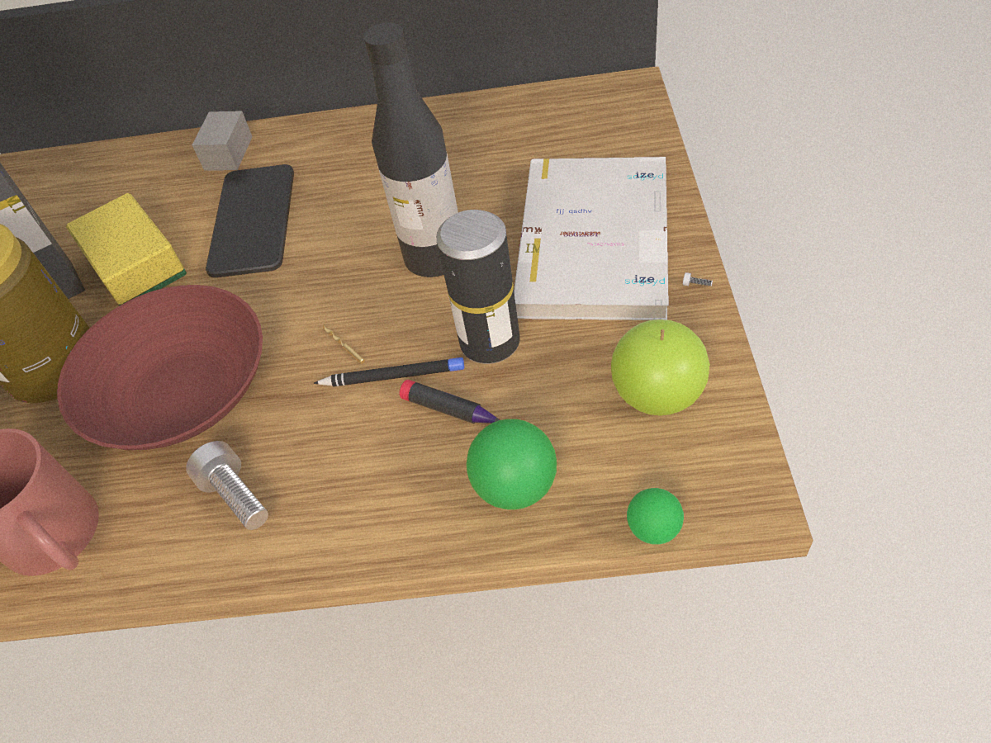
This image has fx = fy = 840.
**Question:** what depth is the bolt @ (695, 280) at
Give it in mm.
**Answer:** 745 mm

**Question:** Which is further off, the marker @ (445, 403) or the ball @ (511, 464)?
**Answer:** The marker

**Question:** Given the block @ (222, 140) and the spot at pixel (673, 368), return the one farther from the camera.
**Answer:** The block @ (222, 140)

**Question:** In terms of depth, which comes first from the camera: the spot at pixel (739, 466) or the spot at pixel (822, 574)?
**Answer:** The spot at pixel (739, 466)

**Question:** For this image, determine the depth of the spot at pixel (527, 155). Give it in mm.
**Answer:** 886 mm

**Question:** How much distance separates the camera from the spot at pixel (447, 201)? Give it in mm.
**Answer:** 737 mm

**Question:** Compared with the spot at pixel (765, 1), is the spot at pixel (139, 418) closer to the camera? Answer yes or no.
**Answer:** Yes

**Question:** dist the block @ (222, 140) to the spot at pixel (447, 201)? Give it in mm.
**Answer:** 316 mm

